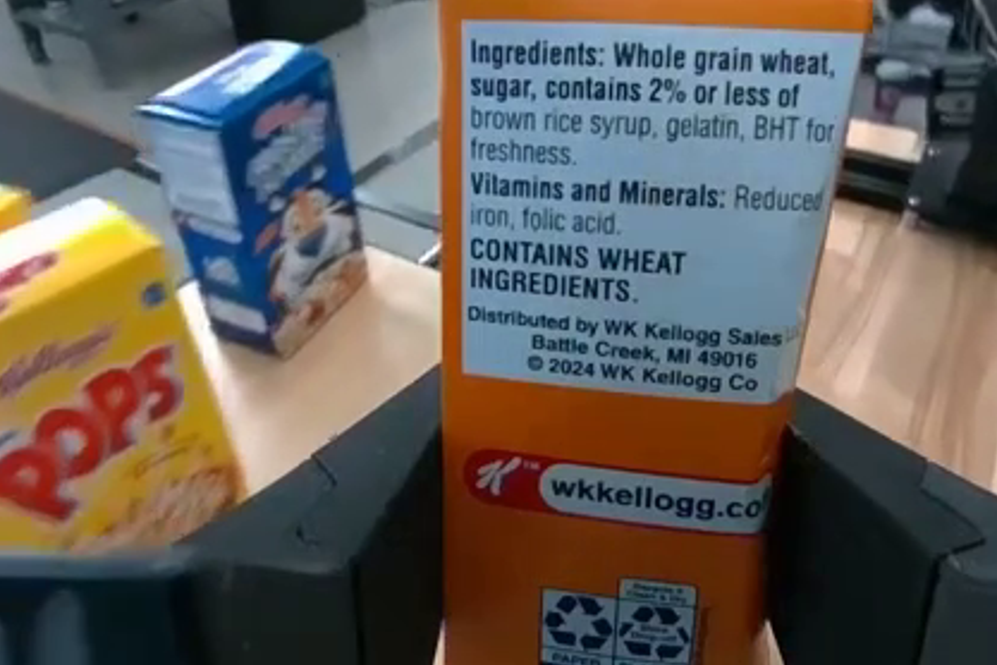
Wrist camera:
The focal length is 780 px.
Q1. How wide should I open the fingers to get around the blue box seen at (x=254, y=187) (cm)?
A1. 8 cm

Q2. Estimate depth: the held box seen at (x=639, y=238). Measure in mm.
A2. 75 mm

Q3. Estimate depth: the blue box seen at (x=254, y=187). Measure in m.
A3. 0.31 m

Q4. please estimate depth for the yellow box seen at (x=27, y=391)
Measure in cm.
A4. 20 cm

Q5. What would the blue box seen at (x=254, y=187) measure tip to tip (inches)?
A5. 5 in

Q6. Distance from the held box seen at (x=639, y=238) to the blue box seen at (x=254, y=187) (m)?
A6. 0.27 m

